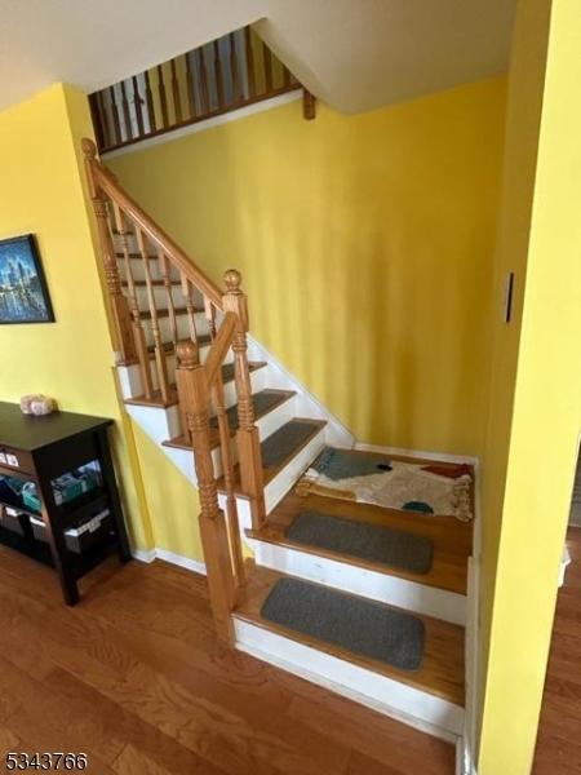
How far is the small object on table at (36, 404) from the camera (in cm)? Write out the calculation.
Endpoints: (19, 406), (57, 404)
True size ≈ 20.7 cm
Size in pixels = √((57 - 19)² + (406 - 404)²) = 38 px
Focal length ≈ 360 px
Depth = focal length · true size / size in pixels = 360 · 20.7 / 38 = 196.1 cm
